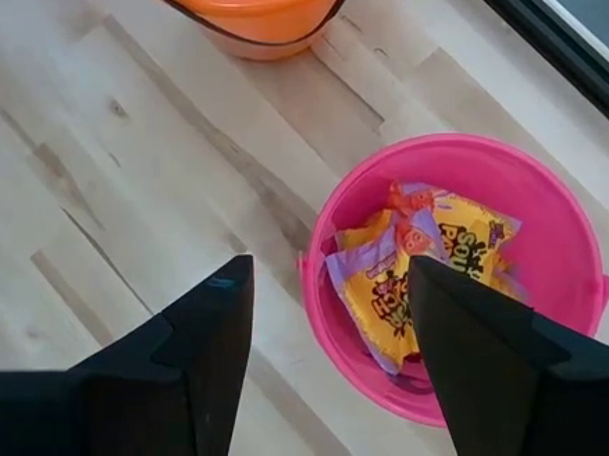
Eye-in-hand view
Prompt: The pink bucket at pixel (x=554, y=234) within 300 millimetres of the fingers' ends? (Y/N)
Response: Y

